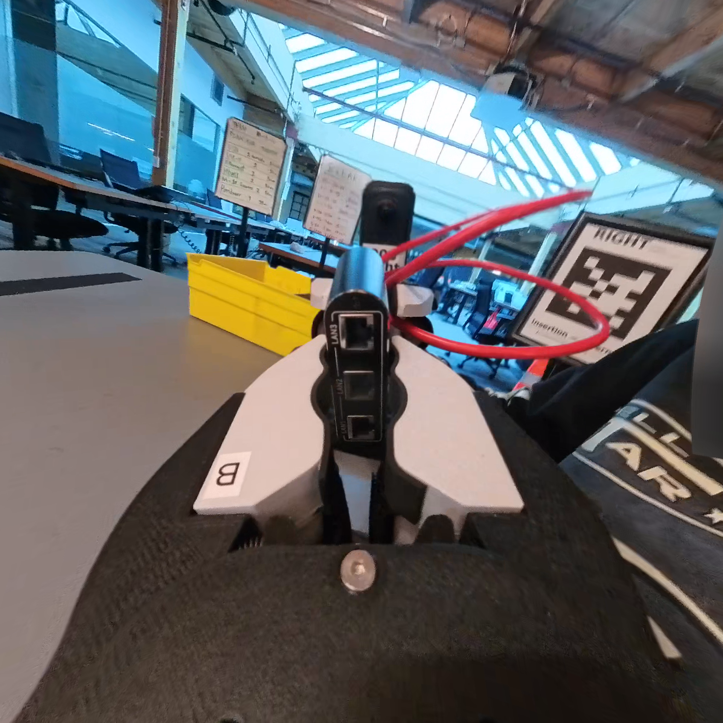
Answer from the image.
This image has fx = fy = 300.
How far do you reckon the small black switch at (358, 375) is from the marker board at (618, 289)? (Unit: centimetres)
=> 71.5 centimetres.
How far is the point at (572, 246) located from the yellow bin at (242, 297)? (Unit: centimetres)
=> 67.7 centimetres.
how far the point at (395, 185) from the point at (24, 126)
(Unit: centimetres)
=> 335.9 centimetres.
depth of the small black switch at (358, 375)
(Unit: centimetres)
=> 11.8 centimetres.
How far is the marker board at (618, 289) from where the picture was taken? (Unit: centimetres)
=> 59.9 centimetres.
What's the range from the camera to the yellow bin at (242, 297)? (Unit: centimetres)
=> 47.0 centimetres.
How much extra distance from the camera does the point at (105, 214) have compared with the point at (395, 185)? (Unit: centimetres)
=> 288.5 centimetres.
Which of the point at (125, 343) or the point at (24, 126) is the shorter distance from the camera?
=> The point at (125, 343).
